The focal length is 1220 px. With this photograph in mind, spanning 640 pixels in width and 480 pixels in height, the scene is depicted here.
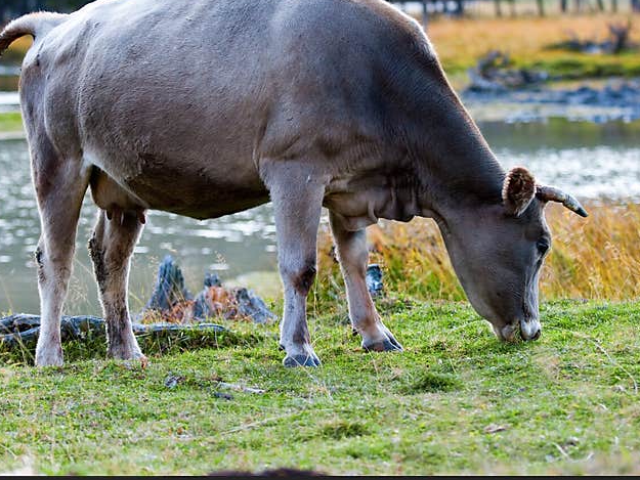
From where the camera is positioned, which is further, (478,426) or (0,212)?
(0,212)

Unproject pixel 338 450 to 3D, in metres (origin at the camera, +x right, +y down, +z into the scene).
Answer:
(0.08, 0.96, 5.59)

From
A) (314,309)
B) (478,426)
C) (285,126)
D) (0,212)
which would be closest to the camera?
(478,426)

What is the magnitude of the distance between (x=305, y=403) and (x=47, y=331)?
2823 mm

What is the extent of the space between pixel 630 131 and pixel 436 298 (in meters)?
25.5

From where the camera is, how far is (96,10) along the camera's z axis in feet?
29.2

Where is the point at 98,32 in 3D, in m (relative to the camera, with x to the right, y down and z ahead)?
(-1.58, -1.48, 8.60)

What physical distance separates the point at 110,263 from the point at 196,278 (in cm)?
595

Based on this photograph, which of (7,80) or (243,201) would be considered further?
(7,80)

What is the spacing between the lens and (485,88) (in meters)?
48.0

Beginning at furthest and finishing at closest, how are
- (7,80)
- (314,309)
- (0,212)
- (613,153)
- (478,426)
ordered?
(7,80) → (613,153) → (0,212) → (314,309) → (478,426)

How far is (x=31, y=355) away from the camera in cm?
914

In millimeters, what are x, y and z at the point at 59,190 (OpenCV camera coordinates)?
(-1900, -359, 8829)

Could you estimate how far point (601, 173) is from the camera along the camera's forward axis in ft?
86.4

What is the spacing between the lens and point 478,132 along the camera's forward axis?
8.16 meters

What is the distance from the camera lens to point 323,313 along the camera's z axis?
36.9 ft

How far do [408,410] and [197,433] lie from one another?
1.10 metres

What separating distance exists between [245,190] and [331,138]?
2.66 ft

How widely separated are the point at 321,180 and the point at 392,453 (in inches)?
101

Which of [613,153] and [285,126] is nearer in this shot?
[285,126]

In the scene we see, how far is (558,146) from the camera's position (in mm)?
31965

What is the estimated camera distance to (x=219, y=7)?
8.11m
